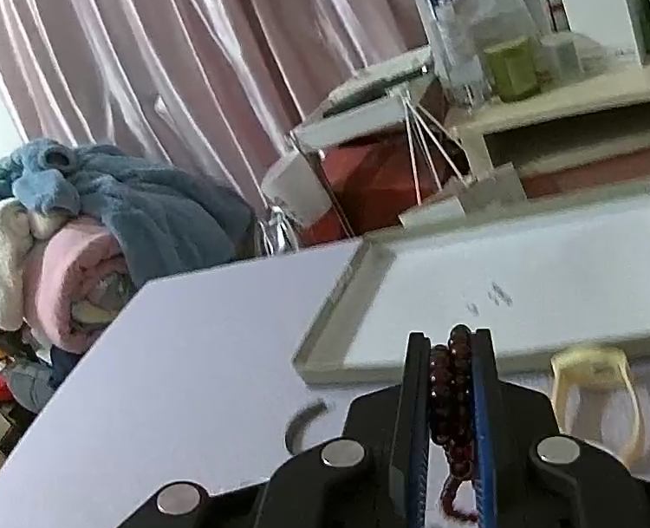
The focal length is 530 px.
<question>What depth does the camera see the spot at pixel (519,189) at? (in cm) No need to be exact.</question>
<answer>80</answer>
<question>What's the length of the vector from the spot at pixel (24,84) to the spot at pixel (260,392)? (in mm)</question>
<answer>1631</answer>
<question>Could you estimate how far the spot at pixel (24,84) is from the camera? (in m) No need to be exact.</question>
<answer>1.56</answer>
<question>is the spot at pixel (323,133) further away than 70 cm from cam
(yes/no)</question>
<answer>yes</answer>
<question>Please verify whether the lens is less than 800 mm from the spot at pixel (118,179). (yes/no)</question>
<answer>no</answer>
